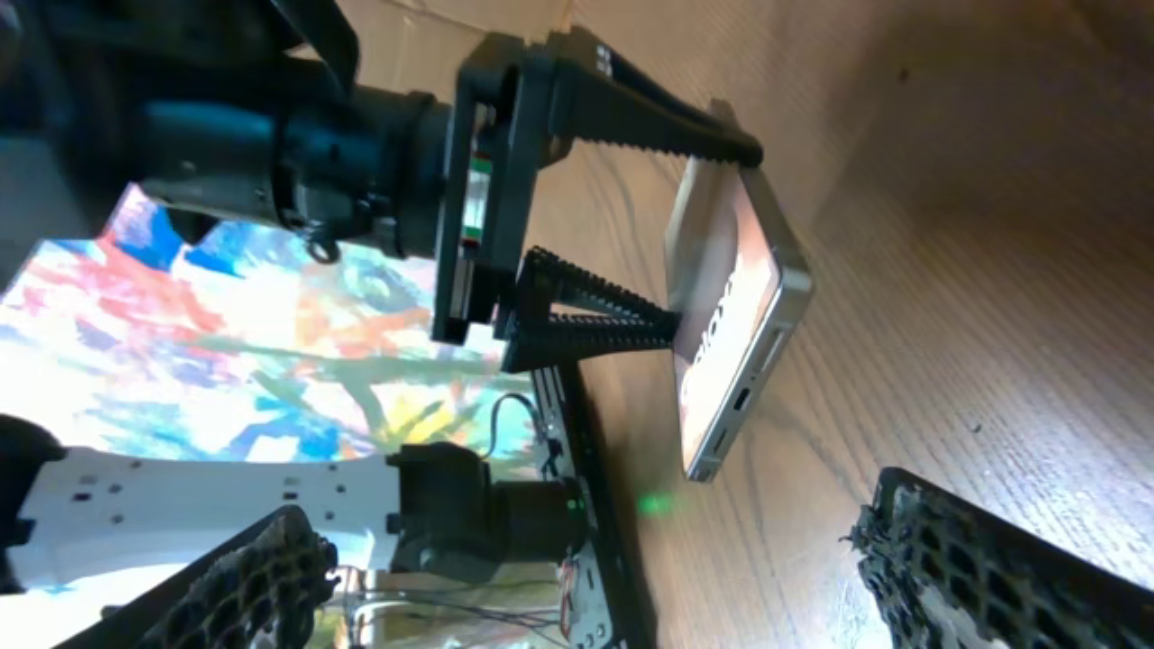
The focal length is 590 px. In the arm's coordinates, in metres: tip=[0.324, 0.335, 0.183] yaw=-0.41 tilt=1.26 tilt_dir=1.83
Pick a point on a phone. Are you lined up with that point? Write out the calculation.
Phone: pixel (740, 285)
Going straight down, the gripper lands at: (1150, 558)
Offset right in the picture ~ -0.025 m
Offset up in the picture ~ 0.073 m
Picture right, in the arm's axes = (cos(yaw), sin(yaw)) = (cos(-0.41), sin(-0.41)) = (0.917, -0.399)
Picture up, in the arm's axes = (-sin(yaw), cos(yaw)) = (0.399, 0.917)
Move = offset right * picture right + offset up * picture up = -0.025 * (0.917, -0.399) + 0.073 * (0.399, 0.917) = (0.006, 0.077) m
Goal = tip + move = (0.324, 0.335) + (0.006, 0.077) = (0.330, 0.412) m
Length of the move = sqrt(0.006**2 + 0.077**2) = 0.077 m
Lined up (within 0.02 m)? 0.077 >= 0.02, so no
